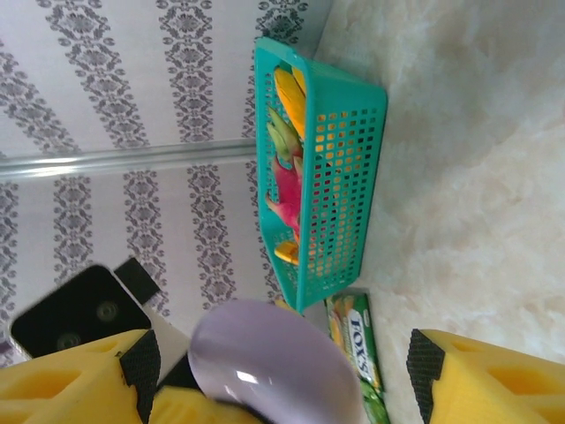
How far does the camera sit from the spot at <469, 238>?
29.1 cm
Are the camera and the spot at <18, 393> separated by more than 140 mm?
No
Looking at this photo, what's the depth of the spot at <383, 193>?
41.9 cm
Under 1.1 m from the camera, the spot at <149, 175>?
Yes
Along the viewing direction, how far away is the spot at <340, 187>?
40.5 cm
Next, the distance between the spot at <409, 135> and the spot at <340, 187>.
9.4 cm
